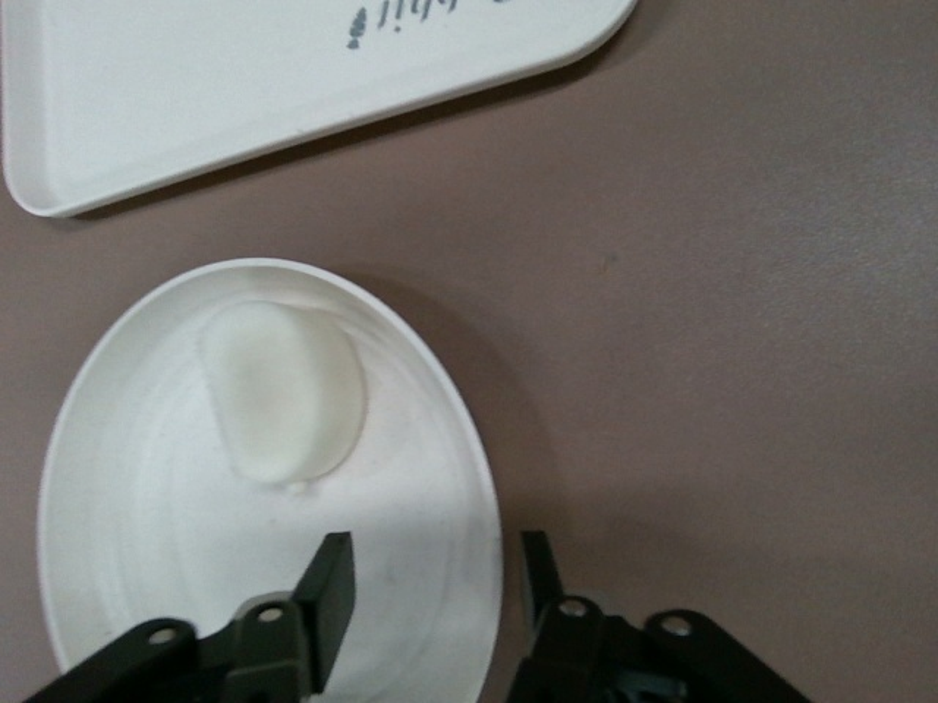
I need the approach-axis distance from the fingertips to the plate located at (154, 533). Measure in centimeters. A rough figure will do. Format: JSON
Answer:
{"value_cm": 6}
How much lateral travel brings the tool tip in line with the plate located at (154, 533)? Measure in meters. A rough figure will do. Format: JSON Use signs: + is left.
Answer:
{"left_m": 0.11}
